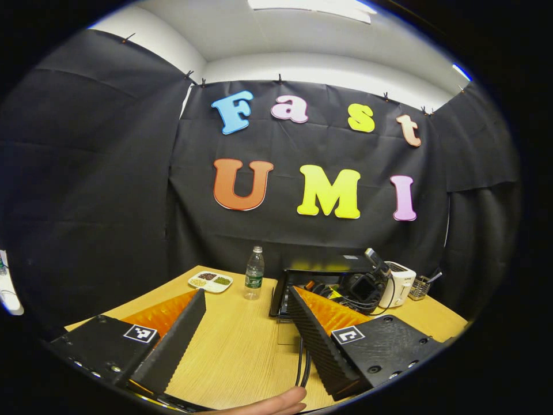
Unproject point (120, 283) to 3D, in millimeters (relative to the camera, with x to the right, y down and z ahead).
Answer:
(-678, 390, 527)

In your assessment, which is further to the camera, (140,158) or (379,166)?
(379,166)

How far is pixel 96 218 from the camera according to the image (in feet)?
1.49

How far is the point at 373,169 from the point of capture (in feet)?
3.00

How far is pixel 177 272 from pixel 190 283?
413mm

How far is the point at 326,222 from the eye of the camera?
0.88 meters

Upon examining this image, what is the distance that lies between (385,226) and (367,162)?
0.40 m

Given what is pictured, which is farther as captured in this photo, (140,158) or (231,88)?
(231,88)

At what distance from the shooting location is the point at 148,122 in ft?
2.06

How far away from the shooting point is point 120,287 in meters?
0.52

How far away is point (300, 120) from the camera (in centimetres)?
94.1

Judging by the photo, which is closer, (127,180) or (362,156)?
(127,180)

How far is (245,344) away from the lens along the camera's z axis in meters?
0.30

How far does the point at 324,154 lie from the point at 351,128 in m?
0.28

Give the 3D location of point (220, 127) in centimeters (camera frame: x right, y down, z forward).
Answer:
(-31.3, -54.1, 95.3)

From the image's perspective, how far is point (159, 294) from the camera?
432mm

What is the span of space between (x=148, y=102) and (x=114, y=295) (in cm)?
105.2
